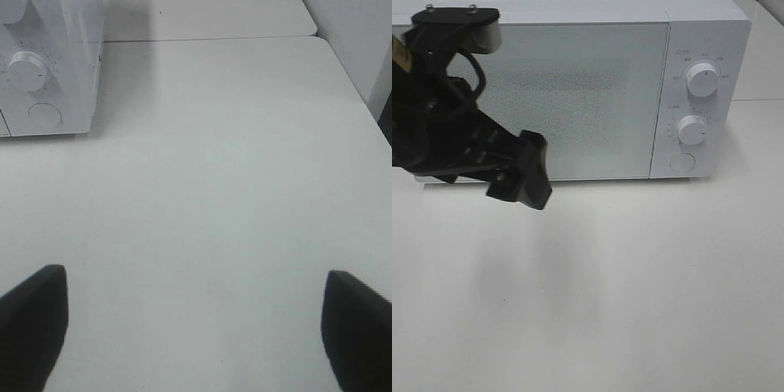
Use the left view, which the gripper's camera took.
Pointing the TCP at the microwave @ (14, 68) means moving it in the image up.
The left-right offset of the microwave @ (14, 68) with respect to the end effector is 0.18 m to the left.
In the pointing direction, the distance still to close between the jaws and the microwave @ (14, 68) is 0.34 m.
